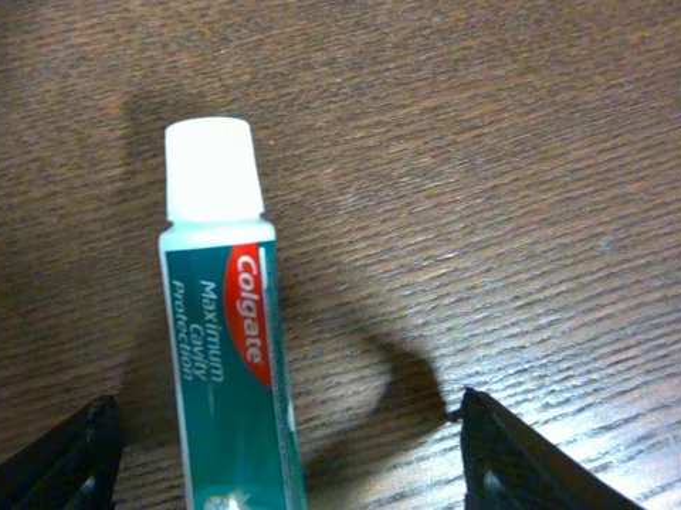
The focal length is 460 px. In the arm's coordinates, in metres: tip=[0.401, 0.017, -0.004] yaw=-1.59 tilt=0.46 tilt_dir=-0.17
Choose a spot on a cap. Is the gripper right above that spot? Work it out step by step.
Cap: at (213, 179)
Spot straight below the gripper: (273, 422)
Gap right in the picture ~ -0.012 m
Gap up in the picture ~ 0.048 m
Picture right, in the arm's axes = (cos(yaw), sin(yaw)) = (cos(-1.59), sin(-1.59)) = (-0.019, -1.000)
Picture up, in the arm's axes = (-sin(yaw), cos(yaw)) = (1.000, -0.019)
Move = gap right * picture right + gap up * picture up = -0.012 * (-0.019, -1.000) + 0.048 * (1.000, -0.019) = (0.048, 0.011) m
Target = tip + move = (0.401, 0.017) + (0.048, 0.011) = (0.449, 0.028) m
Length of the move = sqrt(0.048**2 + 0.011**2) = 0.049 m
Lined up (within 0.02 m)? 0.049 >= 0.02, so no
